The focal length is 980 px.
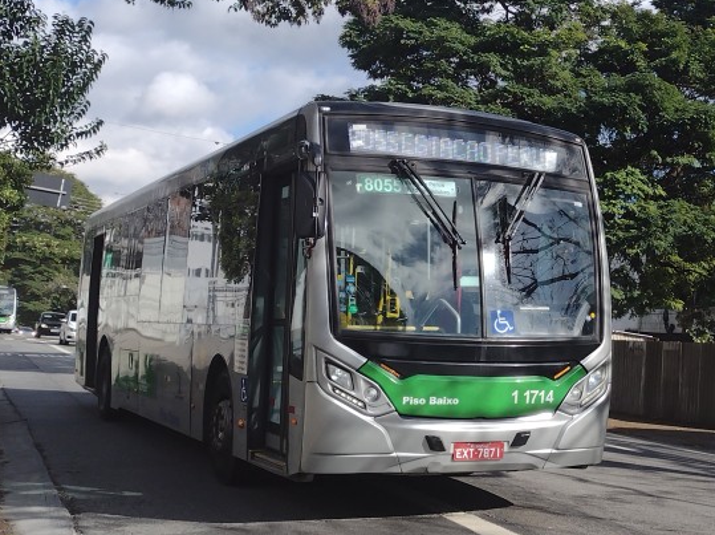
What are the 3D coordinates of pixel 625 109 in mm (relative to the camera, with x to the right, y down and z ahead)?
(6173, -3637, 22450)

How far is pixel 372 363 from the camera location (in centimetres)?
706

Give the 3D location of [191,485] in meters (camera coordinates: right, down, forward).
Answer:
(-1.56, 2.04, 9.22)

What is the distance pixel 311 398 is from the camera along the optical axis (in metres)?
7.03

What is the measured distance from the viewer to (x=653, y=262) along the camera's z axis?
23070 millimetres

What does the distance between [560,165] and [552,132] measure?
30 centimetres

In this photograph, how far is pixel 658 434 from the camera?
19909mm

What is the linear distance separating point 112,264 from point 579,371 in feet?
28.3

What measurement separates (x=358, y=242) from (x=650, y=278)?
1789 cm

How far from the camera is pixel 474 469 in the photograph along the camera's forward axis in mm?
7193

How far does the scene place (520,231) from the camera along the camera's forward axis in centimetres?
768

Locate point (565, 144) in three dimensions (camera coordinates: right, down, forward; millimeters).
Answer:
(1764, -1045, 8265)

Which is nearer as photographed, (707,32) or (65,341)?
(707,32)

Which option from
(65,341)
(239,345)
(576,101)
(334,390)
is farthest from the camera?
(65,341)

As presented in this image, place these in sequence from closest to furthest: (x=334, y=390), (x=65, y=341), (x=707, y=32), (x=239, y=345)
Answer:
(x=334, y=390), (x=239, y=345), (x=707, y=32), (x=65, y=341)

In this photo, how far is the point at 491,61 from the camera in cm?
2360

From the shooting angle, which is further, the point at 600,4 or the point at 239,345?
the point at 600,4

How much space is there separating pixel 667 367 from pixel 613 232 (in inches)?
175

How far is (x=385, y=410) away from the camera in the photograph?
7051 mm

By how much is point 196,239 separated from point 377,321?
344cm

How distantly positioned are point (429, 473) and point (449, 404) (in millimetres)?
523

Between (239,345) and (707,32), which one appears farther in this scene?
(707,32)

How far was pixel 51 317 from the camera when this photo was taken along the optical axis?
63.6 metres
